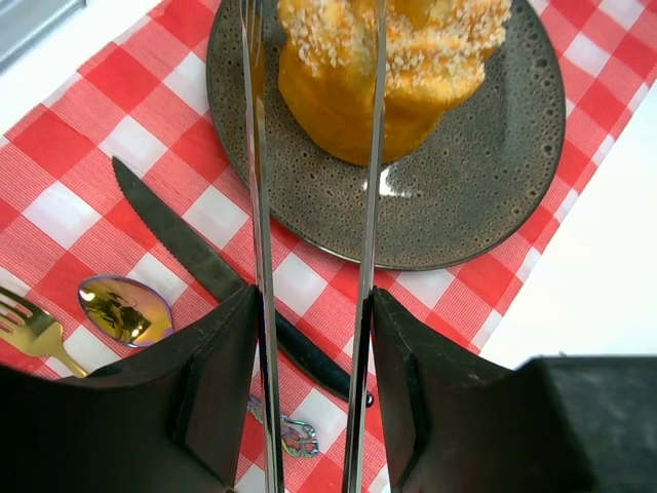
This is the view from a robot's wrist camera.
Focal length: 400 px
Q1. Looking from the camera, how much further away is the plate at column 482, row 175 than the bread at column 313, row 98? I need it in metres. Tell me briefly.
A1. Around 0.068 m, I think.

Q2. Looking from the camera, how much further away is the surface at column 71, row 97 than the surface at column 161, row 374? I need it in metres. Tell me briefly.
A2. Around 0.166 m, I think.

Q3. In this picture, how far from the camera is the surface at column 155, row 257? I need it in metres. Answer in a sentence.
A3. I'd say 0.237 m.

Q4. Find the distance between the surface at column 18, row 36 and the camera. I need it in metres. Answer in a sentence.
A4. I'd estimate 0.238 m.

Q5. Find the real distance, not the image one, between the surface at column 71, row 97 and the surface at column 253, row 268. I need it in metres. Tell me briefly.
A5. 0.148 m

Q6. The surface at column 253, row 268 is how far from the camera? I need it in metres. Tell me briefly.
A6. Around 0.247 m.

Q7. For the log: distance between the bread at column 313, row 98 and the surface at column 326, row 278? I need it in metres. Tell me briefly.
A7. Roughly 0.108 m in a straight line.

